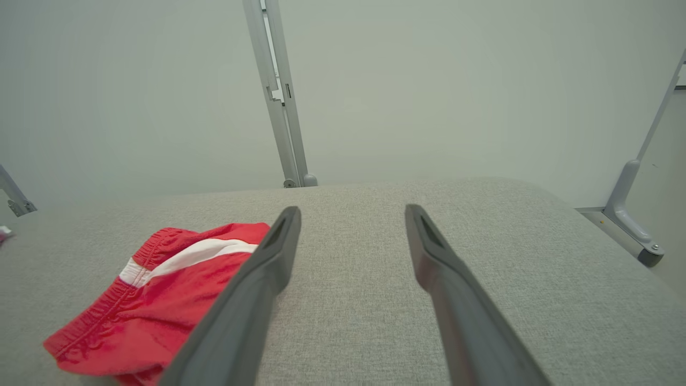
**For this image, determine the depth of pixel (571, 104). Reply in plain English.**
The estimated depth of pixel (571, 104) from the camera is 25.6 inches.

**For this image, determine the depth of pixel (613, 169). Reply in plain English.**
The estimated depth of pixel (613, 169) from the camera is 28.7 inches.

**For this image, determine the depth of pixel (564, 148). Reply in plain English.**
The estimated depth of pixel (564, 148) from the camera is 27.9 inches.

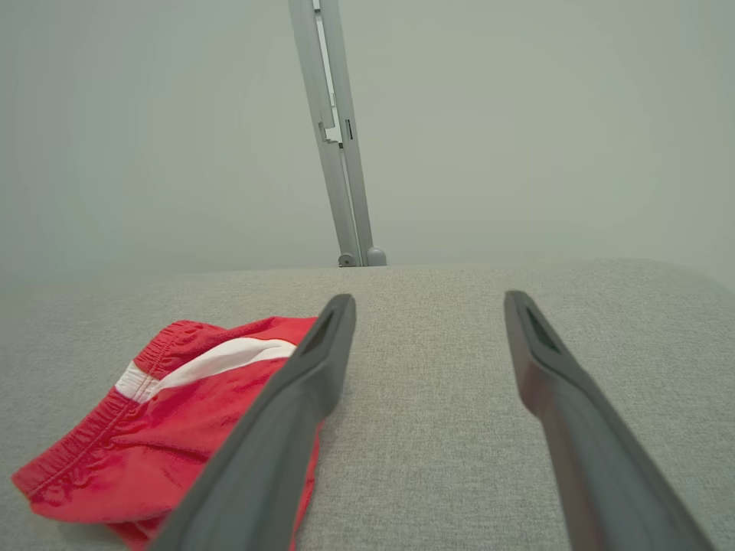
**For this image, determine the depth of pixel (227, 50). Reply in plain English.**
The estimated depth of pixel (227, 50) from the camera is 26.0 inches.

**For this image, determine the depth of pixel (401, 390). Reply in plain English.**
The estimated depth of pixel (401, 390) from the camera is 11.4 inches.

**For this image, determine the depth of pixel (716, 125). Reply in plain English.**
The estimated depth of pixel (716, 125) from the camera is 22.2 inches.

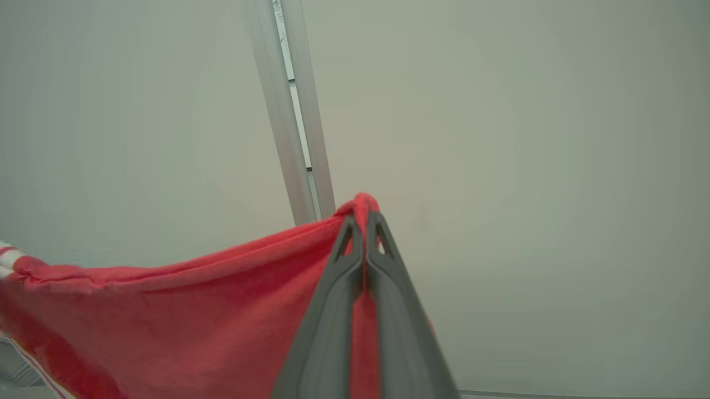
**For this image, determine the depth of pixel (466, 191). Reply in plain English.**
The estimated depth of pixel (466, 191) from the camera is 16.8 inches.

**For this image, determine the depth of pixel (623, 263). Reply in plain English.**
The estimated depth of pixel (623, 263) from the camera is 16.8 inches.

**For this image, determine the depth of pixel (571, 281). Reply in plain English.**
The estimated depth of pixel (571, 281) from the camera is 17.8 inches.

